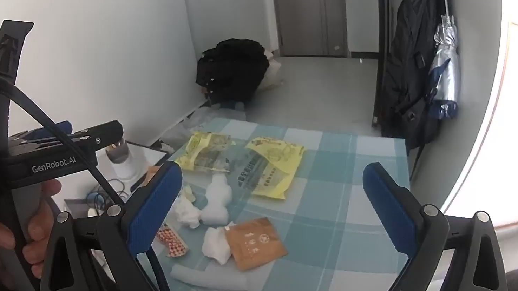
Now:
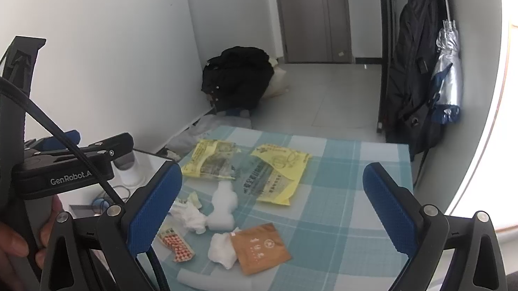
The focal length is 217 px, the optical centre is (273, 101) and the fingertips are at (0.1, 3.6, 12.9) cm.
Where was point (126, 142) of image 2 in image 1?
[115, 131]
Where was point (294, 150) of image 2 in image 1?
[290, 143]
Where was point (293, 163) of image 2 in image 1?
[288, 156]
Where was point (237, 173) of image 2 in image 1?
[232, 166]
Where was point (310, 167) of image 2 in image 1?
[306, 160]
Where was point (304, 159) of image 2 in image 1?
[299, 152]
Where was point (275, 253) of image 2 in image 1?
[270, 248]
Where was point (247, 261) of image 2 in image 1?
[242, 256]
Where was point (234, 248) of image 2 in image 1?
[228, 243]
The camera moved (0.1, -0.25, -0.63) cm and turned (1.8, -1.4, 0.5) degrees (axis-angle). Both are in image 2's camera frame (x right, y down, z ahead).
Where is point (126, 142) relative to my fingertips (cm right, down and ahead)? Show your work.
In image 1: (115, 131)
Lens distortion: too large to triangulate
Depth ≈ 15.8 cm
Right of the camera ≈ -13.1 cm
Down from the camera ≈ 3.7 cm
From the fingertips = (right, down, depth) − fingertips = (-13.1, 3.7, 15.8) − (0.1, 3.6, 12.9) = (-13.2, 0.1, 2.9) cm
Is that point where the fingertips would close? no
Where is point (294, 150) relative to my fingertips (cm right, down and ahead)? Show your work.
In image 1: (290, 143)
Lens distortion: small
With the camera's turn undone = (290, 143) rotated by (-1.8, 1.4, -0.5) degrees = (296, 150)
Disparity in x = 296 − 294 = 2 px, too small to triangulate
Depth ≈ 38.8 cm
Right of the camera ≈ 3.9 cm
Down from the camera ≈ 9.1 cm
From the fingertips = (right, down, depth) − fingertips = (3.9, 9.1, 38.8) − (0.1, 3.6, 12.9) = (3.8, 5.5, 25.9) cm
Is that point where the fingertips would close? no
